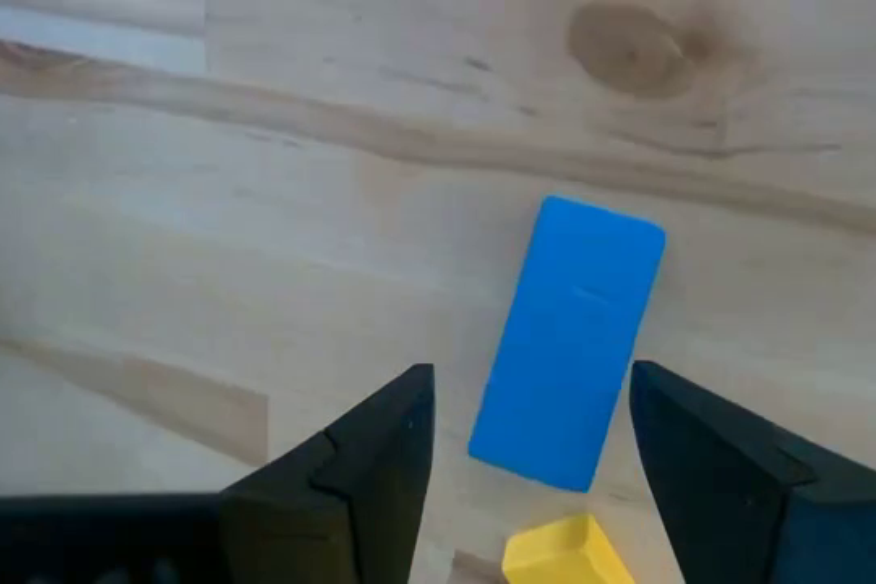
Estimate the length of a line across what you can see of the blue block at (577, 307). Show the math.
True size ≈ 6.4 cm
Opposite edges: (525, 475), (607, 212)
Apparent size = sqrt((607 - 525)^2 + (475 - 212)^2) = 275 px
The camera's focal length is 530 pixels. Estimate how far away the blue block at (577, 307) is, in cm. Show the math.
Distance = focal length * true size / apparent size = 530 * 6.4 / 275 = 12.3 cm
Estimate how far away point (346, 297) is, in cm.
15.3
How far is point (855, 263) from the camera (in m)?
0.117
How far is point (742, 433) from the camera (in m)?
0.072
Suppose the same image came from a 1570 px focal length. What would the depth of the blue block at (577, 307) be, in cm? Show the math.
Distance = focal length * true size / apparent size = 1570 * 6.4 / 275 = 36.5 cm
